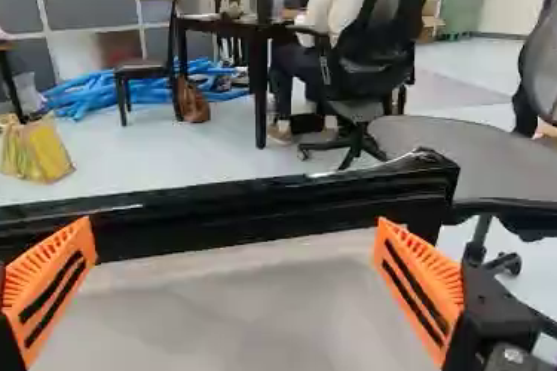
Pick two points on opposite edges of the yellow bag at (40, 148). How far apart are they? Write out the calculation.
Real size ≈ 34.3 cm
Edges: (2, 148), (64, 148)
Apparent size = 64 - 2 = 62 px
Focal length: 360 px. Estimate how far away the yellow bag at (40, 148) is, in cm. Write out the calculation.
Depth = focal length * real size / apparent size = 360 * 34.3 / 62 = 199.2 cm
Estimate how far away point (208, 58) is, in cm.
421.9
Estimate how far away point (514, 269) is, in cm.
119.4
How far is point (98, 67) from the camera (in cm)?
351.5
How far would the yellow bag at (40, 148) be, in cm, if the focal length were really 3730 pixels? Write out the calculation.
Depth = focal length * real size / apparent size = 3730 * 34.3 / 62 = 2063.5 cm
